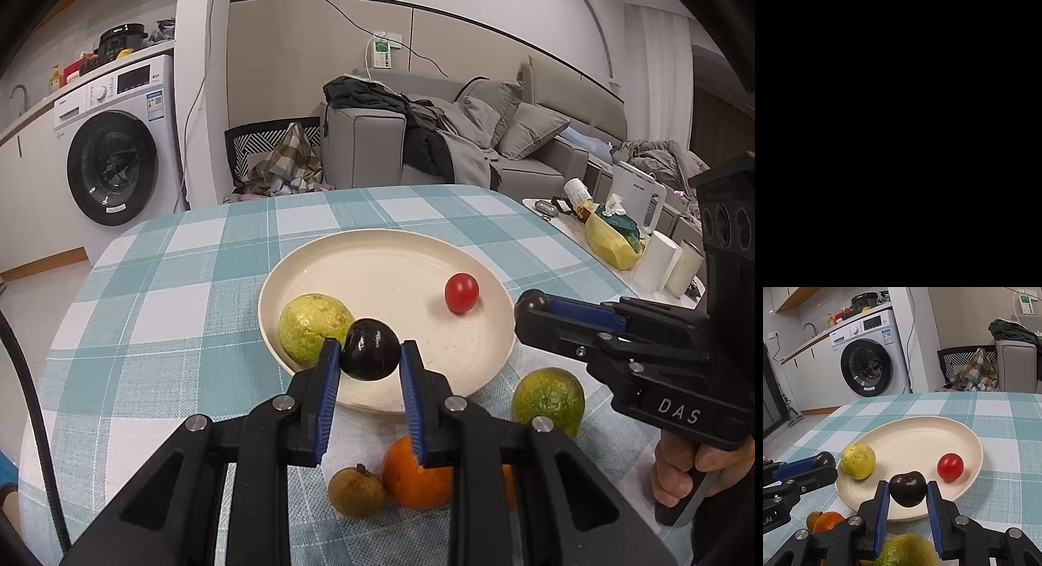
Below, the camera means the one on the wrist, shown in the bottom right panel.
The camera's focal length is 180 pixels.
Out of the yellow-green guava at (x=859, y=461) and the green citrus at (x=906, y=562), which is closer in? The green citrus.
How much jaw opening does the yellow-green guava at (x=859, y=461) require? Roughly is fine. 5 cm.
how wide the red cherry tomato at (x=950, y=467) is? Roughly is fine. 3 cm.
Determine whether the cream plate at (x=922, y=434) or the red cherry tomato at (x=950, y=467) is closer to the camera. The red cherry tomato.
